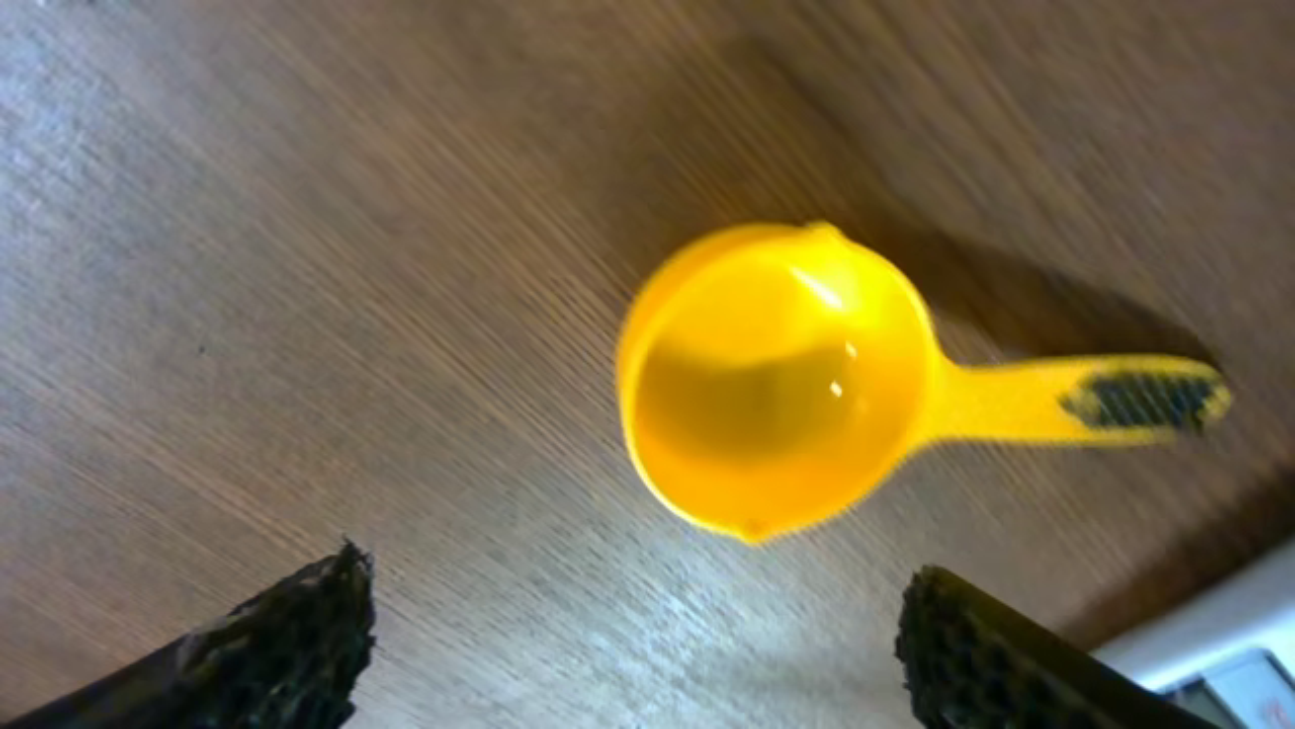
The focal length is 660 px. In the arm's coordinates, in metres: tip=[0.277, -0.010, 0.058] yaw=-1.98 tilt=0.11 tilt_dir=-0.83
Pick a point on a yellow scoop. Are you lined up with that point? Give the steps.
Yellow scoop: pixel (790, 381)
Going straight down, the gripper lands at: (635, 463)
Gap right in the picture ≈ 0.037 m
Gap up in the picture ≈ 0.007 m
Picture right, in the arm's axes = (cos(yaw), sin(yaw)) = (cos(-1.98), sin(-1.98)) = (-0.398, -0.917)
Picture up, in the arm's axes = (-sin(yaw), cos(yaw)) = (0.917, -0.398)
Move = gap right × picture right + gap up × picture up = 0.037 × (-0.398, -0.917) + 0.007 × (0.917, -0.398) = (-0.008, -0.037) m
Target = tip + move = (0.277, -0.010) + (-0.008, -0.037) = (0.269, -0.047) m
Distance to move = √((-0.008)² + (-0.037)²) = 0.038 m
Lined up (within 0.02 m)? 0.038 ≥ 0.02, so no
